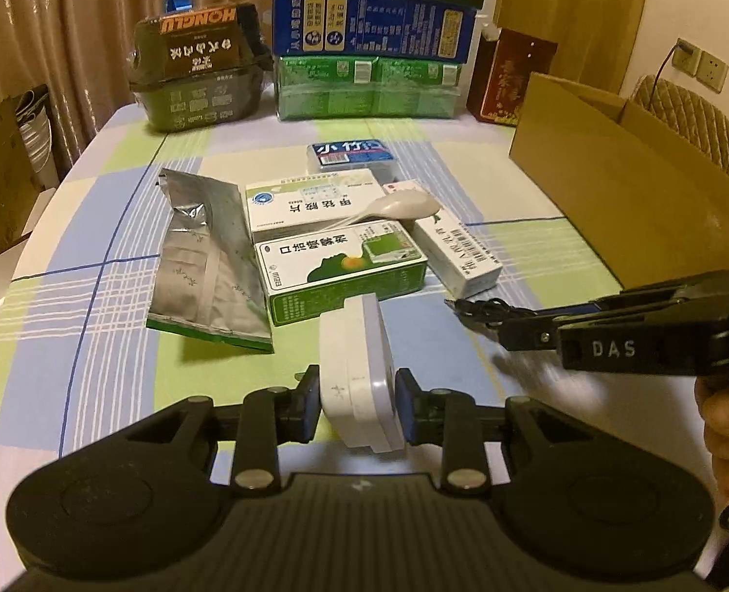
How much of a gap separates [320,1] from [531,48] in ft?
1.00

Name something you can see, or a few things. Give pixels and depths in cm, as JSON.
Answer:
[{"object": "red box", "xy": [509, 75], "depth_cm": 44.0}, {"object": "long white box", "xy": [458, 250], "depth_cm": 26.7}, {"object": "green medicine box", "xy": [339, 270], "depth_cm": 23.8}, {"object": "white medicine box", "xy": [315, 199], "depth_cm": 29.3}, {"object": "open cardboard box", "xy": [626, 182], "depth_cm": 26.0}, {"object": "silver foil pouch", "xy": [208, 255], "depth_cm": 21.5}]

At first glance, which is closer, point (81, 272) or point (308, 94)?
point (81, 272)

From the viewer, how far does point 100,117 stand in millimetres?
1044

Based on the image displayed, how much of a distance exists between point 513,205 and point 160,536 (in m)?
0.40

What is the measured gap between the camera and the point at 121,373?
19.9 cm

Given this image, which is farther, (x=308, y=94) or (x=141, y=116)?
(x=141, y=116)

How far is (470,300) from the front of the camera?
26.8 centimetres

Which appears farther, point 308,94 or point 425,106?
point 425,106

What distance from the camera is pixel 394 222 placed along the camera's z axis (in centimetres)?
28.0

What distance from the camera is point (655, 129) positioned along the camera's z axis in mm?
353

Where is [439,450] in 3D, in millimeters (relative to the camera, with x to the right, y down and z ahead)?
(42, 87, 189)

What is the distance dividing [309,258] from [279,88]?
0.30 m

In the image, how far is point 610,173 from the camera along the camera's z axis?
0.908 ft

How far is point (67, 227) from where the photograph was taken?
0.935ft

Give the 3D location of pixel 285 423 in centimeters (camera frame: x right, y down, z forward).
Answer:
(-2.3, 3.7, 9.9)

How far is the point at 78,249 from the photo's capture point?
0.27 meters

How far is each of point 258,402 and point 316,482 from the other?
0.04 meters
